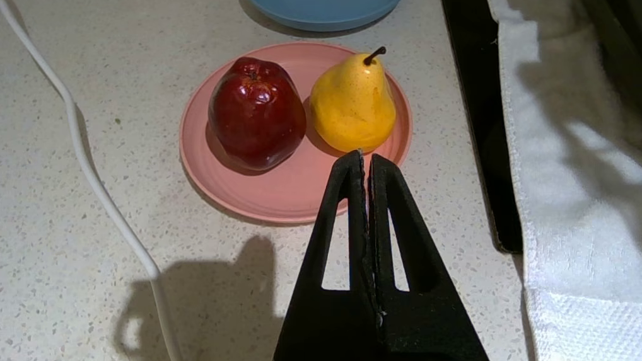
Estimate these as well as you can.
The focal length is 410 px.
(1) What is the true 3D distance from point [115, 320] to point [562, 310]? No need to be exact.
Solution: They're about 32 cm apart.
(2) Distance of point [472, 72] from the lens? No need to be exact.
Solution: Approximately 42 cm.
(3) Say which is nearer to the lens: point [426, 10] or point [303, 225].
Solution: The nearer one is point [303, 225].
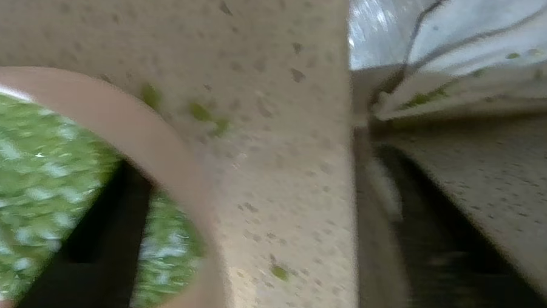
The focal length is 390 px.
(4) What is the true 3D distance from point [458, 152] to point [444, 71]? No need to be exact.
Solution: They're about 6 cm apart.
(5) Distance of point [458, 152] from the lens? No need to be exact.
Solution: Approximately 31 cm.
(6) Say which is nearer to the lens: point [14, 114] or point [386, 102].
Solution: The nearer one is point [14, 114].
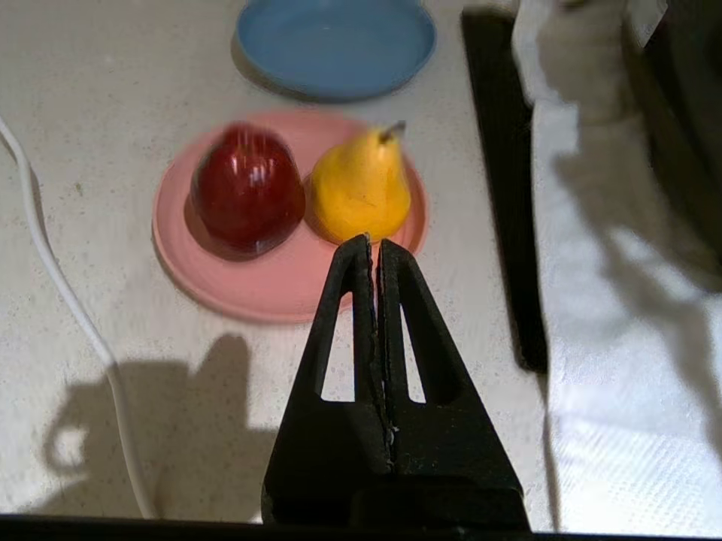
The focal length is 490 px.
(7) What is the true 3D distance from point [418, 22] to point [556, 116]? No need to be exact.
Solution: They're about 18 cm apart.
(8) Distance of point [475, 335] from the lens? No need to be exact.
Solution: Approximately 34 cm.
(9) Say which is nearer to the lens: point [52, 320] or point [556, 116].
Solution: The nearer one is point [52, 320].
